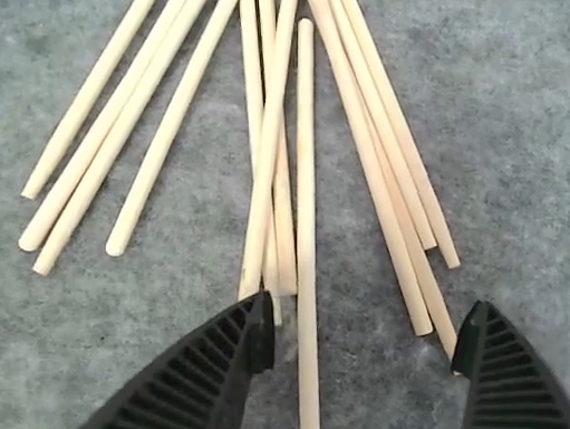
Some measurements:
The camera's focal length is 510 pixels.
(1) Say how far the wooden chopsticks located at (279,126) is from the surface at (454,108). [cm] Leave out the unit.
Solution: 6.4
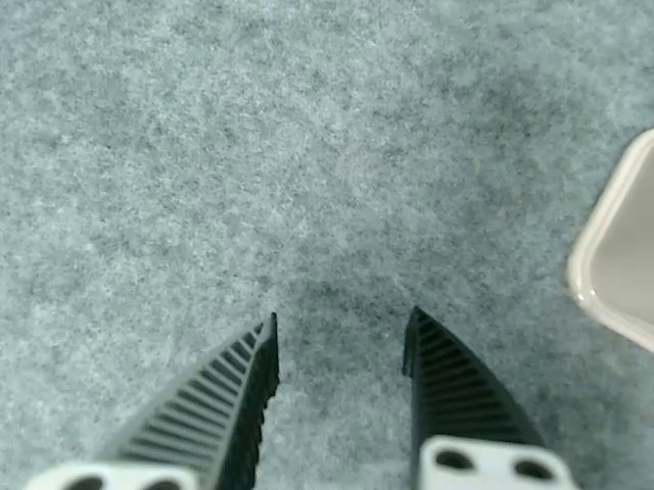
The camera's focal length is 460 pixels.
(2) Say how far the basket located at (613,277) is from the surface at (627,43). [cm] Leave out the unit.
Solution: 6.6
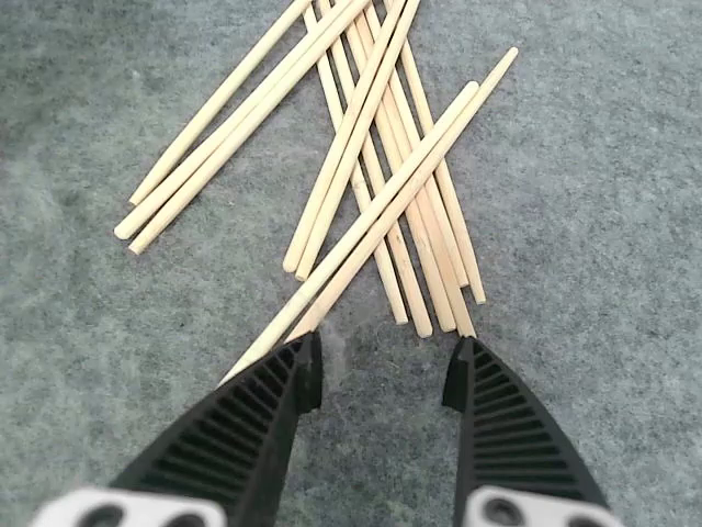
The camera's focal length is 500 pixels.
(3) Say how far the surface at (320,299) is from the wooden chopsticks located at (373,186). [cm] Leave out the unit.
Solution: 5.3
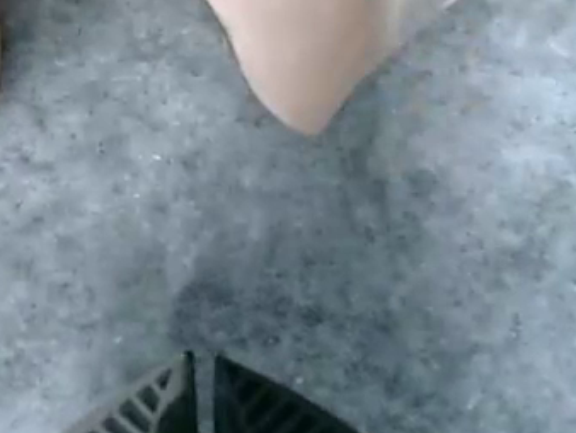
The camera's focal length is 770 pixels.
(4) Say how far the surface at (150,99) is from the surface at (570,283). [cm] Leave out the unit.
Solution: 8.6
